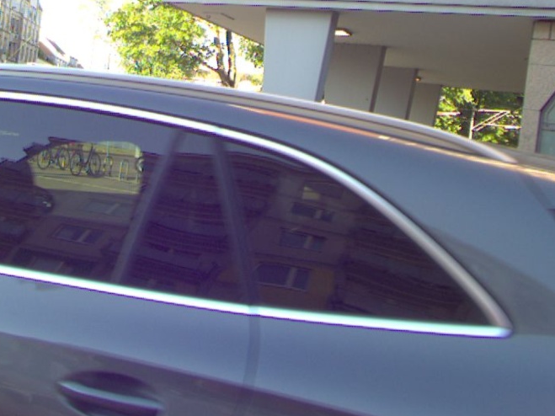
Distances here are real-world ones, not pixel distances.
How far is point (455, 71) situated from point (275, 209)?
21747 mm

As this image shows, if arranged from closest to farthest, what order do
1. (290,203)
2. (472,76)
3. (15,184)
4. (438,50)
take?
1. (290,203)
2. (15,184)
3. (438,50)
4. (472,76)

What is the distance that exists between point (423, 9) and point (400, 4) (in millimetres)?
387

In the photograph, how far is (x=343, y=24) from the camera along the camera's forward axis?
54.4ft

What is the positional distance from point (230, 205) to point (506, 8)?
524 inches

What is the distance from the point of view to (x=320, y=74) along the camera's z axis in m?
15.5

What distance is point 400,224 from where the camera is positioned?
172 cm

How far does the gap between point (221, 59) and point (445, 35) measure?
44.3 ft

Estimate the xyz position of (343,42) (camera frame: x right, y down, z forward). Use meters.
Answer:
(1.43, -3.63, 19.24)

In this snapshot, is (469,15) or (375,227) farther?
(469,15)

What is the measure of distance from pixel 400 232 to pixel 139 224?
1795 millimetres

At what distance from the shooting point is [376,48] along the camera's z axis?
761 inches

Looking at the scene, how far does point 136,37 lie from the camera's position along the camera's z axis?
92.2ft

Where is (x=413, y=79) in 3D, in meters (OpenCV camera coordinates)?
(3.53, -3.36, 23.23)

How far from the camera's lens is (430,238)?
1.70 meters

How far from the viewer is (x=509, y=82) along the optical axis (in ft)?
78.6

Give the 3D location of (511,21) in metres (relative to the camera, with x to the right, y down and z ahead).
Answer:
(3.80, -3.01, 14.60)

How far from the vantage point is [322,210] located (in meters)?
1.85

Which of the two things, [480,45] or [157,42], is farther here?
[157,42]

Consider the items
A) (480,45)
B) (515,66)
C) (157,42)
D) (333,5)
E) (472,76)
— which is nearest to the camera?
(333,5)

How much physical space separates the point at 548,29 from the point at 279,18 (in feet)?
14.8

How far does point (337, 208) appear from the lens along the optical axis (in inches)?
73.9

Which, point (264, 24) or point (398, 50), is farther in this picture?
point (398, 50)
